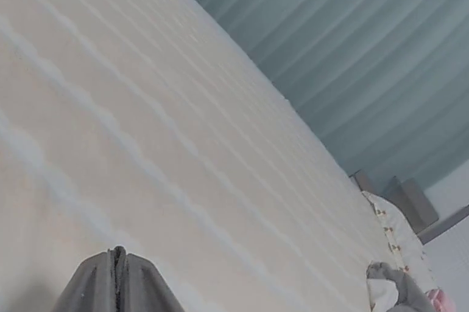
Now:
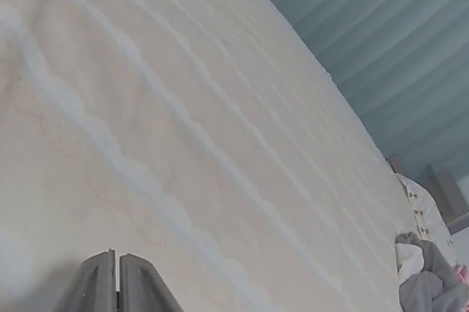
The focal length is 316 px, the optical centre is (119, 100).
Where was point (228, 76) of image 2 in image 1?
[169, 147]
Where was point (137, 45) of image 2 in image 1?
[44, 142]
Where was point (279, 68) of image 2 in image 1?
[234, 113]
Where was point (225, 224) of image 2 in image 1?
out of view
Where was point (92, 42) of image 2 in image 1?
out of view
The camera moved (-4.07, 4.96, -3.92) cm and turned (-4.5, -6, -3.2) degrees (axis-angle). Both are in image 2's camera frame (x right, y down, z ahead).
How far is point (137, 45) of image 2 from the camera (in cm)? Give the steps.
In image 1: (44, 142)
Lens distortion: small
With the camera's turn undone = (44, 142) rotated by (4.5, 6, 3.2) degrees = (77, 113)
Parallax in y = 113 - 45 = 68 px
Pixels from centre = 113 - 100 = 13 px
Depth = (focal length * move down - pixels from centre * move ahead) / parallax = (316 * 4.96 - 13 * (-3.92)) / 68 = (1567.36 - (-50.96)) / 68 = 1618.32 / 68 = 23.8 cm
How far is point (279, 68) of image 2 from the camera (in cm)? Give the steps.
In image 1: (234, 113)
Lens distortion: too large to triangulate
Estimated depth ~ 50.3 cm
